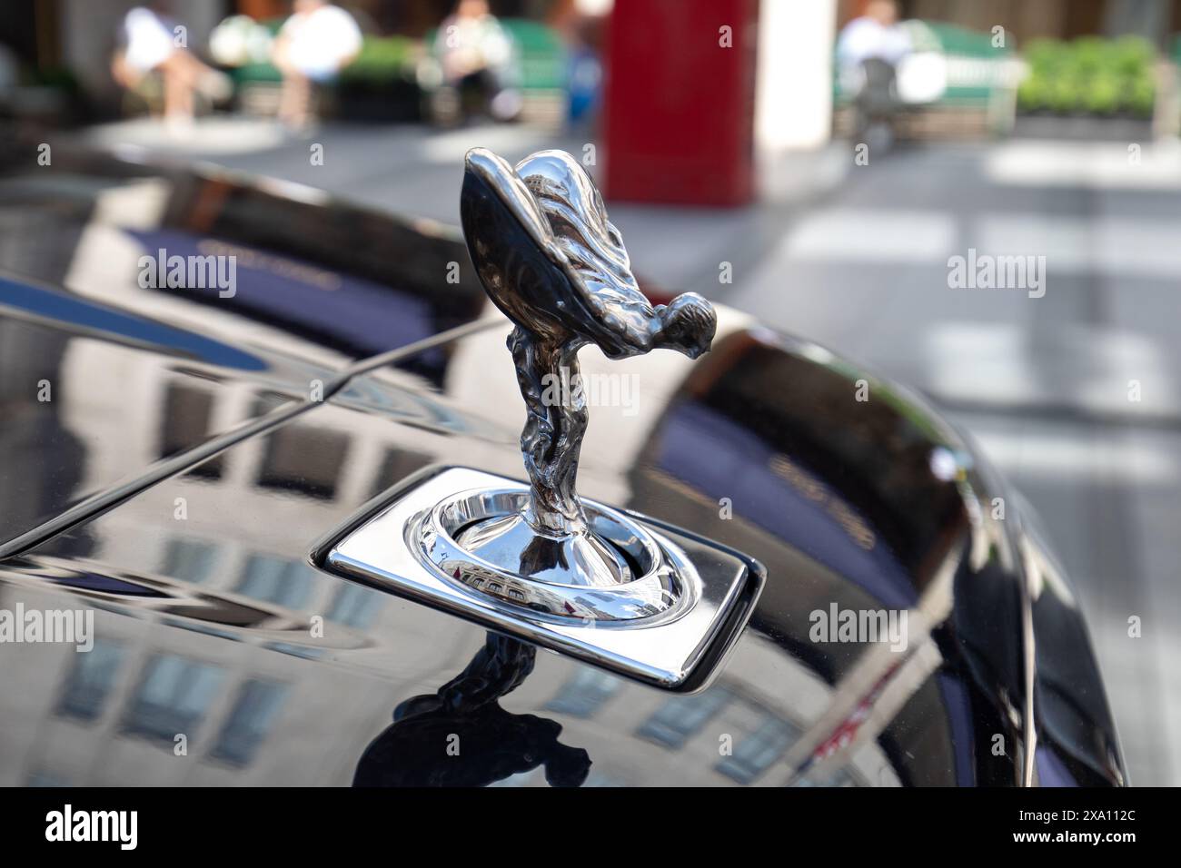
Q: The chrome rectangular plate — depth? Answer in cm. No need to be exact.
A: approx. 36 centimetres
Q: Camera distance of the chrome hood ornament? Answer in cm. No need to be exact.
A: approx. 39 centimetres
Q: What's the distance between pixel (781, 609) and the chrome rectangular plate located at (585, 641)? Answer in cm. No need to be exact.
A: approx. 6 centimetres
Q: For my depth test, please say which of pixel (310, 619) and pixel (968, 633) is the farther object.
A: pixel (968, 633)
Q: How far from the camera would you say pixel (781, 609) is? Answer in cm. No need to be exact.
A: approx. 40 centimetres
Q: Camera-to-pixel (440, 608) range? Answer in cm. No need to be exact.
A: approx. 37 centimetres
Q: Quick check: how far is the chrome hood ornament located at (544, 521) from pixel (440, 608)? Answer in cm. No need to be exact.
A: approx. 3 centimetres
